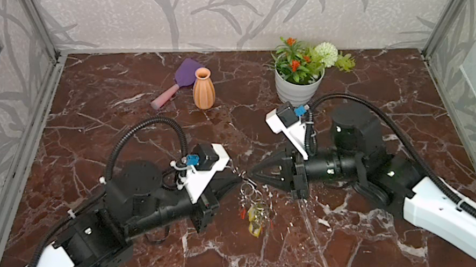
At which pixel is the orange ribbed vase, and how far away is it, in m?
(204, 94), 1.034 m
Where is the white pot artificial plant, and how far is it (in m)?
(298, 69), 0.989 m
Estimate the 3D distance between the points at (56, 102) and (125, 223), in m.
0.69
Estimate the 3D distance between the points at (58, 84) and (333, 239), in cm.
85.5
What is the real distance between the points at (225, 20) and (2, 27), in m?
0.60
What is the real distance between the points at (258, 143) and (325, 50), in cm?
29.5
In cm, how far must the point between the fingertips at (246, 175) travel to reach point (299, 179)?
9.9
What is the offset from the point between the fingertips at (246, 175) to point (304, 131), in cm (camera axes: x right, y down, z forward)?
9.1, -8.0, -3.9
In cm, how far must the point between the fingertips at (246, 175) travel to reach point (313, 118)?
15.1
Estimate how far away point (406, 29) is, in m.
1.22
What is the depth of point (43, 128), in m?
1.06
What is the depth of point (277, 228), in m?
0.88
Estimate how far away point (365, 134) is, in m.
0.57
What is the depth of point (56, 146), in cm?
102.1
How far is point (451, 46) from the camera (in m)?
1.18
